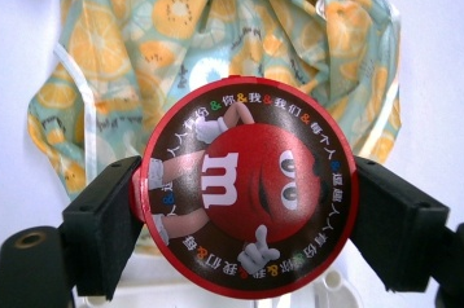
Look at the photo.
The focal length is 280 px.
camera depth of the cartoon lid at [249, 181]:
8.1 centimeters
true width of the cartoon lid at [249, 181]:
6.4 centimeters
